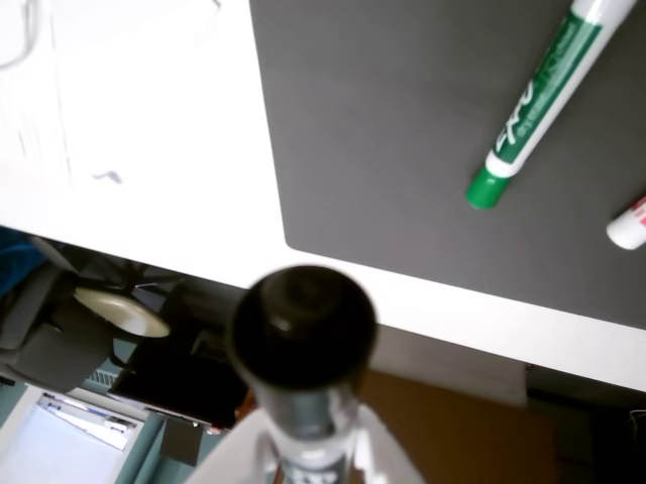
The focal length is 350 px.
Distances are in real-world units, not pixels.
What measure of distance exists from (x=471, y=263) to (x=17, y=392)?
13.653 ft

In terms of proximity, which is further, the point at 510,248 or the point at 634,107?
the point at 510,248

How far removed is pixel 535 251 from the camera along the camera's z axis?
237 mm

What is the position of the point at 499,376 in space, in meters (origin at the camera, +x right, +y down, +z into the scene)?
(0.313, 0.227, 0.619)

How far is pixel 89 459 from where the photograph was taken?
10.178 feet

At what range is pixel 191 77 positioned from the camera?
0.659 feet

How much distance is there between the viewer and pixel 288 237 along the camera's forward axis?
30.7cm

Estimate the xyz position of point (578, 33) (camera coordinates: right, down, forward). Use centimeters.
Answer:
(9.1, -7.5, 12.2)

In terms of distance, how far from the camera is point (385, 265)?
0.302 metres

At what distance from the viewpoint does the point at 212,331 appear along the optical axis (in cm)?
320.1

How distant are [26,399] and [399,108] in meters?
4.188

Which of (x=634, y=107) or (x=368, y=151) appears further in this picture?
(x=368, y=151)

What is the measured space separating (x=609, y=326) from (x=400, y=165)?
0.748ft

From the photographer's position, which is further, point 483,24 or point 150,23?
point 150,23

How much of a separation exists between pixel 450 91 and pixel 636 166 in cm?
9.9

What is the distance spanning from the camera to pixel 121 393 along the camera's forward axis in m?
2.321

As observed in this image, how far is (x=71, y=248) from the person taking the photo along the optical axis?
0.938 meters

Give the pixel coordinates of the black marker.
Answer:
(303,343)
